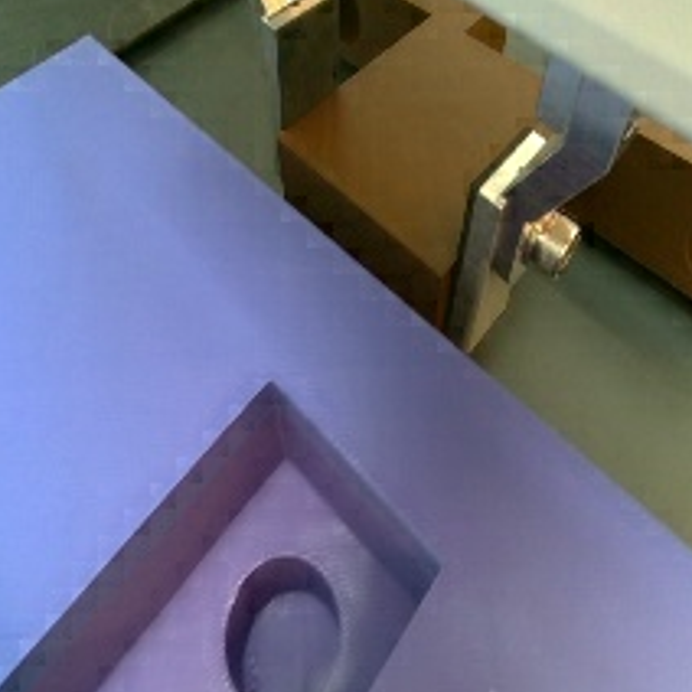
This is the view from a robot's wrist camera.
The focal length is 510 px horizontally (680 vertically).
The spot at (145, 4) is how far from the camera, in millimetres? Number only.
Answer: 225
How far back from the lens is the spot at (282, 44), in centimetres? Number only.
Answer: 14.7
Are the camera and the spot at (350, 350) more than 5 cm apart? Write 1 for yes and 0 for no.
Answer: 1
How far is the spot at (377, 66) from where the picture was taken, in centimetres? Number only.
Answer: 17.7
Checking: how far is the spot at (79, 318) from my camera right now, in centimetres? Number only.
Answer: 8.9
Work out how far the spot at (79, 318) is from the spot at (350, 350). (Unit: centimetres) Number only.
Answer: 4.8
